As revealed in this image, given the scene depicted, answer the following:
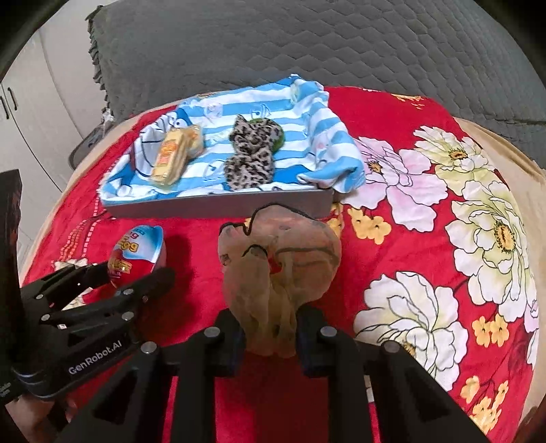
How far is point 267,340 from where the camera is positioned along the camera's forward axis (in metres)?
0.087

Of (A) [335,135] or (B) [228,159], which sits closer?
(A) [335,135]

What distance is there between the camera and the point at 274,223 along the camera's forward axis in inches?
4.04

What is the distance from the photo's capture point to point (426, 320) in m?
0.119

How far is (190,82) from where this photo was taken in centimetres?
47.3

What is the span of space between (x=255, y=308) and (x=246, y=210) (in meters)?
0.130

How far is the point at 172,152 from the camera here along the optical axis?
0.239 meters

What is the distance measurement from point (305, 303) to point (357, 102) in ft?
1.283

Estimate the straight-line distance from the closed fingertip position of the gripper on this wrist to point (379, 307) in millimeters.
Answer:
79

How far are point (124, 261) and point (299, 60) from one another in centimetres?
58.0

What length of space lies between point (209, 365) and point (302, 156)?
23.9 cm

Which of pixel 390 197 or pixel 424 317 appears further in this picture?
pixel 390 197

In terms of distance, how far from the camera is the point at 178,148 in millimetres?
244

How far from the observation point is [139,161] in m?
0.271

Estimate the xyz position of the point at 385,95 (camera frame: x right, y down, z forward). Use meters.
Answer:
(0.242, -0.303, 0.320)

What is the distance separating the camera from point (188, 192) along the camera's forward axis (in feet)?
0.662

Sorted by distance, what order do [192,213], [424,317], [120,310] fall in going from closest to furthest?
[120,310]
[424,317]
[192,213]

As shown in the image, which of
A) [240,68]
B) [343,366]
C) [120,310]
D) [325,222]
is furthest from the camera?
[240,68]

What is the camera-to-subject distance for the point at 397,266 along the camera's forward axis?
14.6 cm

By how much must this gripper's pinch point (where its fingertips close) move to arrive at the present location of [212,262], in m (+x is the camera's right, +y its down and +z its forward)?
(-0.055, -0.014, 0.055)

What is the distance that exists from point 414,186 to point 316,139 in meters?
0.121

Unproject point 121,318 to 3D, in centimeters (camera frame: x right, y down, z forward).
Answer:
(-7.6, 4.1, 8.0)

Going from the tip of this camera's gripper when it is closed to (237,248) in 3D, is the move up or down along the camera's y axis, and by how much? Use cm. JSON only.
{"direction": "up", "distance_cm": 3.1}

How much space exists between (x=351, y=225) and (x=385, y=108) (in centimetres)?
28.9

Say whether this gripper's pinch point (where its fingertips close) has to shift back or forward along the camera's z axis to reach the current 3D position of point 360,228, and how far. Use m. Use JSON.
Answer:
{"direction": "forward", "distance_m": 0.039}

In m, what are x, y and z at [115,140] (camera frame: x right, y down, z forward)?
(-0.436, -0.273, 0.416)

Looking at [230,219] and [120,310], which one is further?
[230,219]
